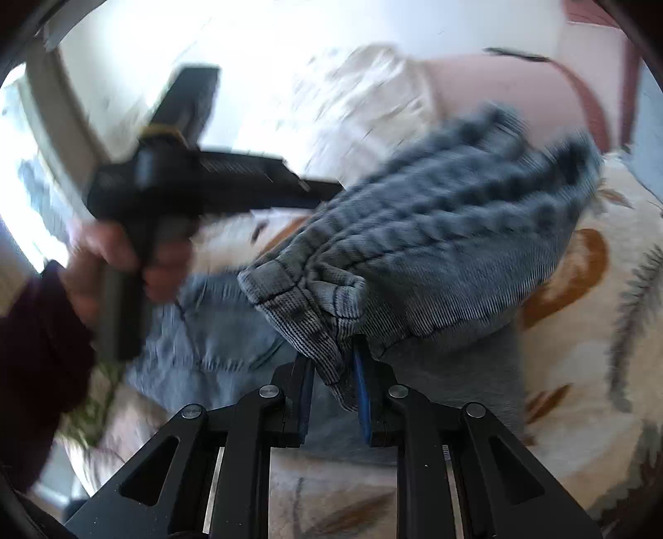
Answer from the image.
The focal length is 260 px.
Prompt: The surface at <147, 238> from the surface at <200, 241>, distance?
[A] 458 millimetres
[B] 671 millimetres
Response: A

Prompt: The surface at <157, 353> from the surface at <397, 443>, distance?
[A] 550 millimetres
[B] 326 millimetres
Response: B

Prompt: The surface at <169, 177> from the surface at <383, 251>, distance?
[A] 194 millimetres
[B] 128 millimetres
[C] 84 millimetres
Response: B

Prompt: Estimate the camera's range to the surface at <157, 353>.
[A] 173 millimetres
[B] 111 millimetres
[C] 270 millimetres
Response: C

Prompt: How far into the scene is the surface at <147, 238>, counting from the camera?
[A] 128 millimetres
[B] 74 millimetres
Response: A

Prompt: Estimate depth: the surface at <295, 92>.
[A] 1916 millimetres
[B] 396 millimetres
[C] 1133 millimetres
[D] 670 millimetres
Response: B

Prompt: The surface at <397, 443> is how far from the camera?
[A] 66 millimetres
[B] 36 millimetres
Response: A

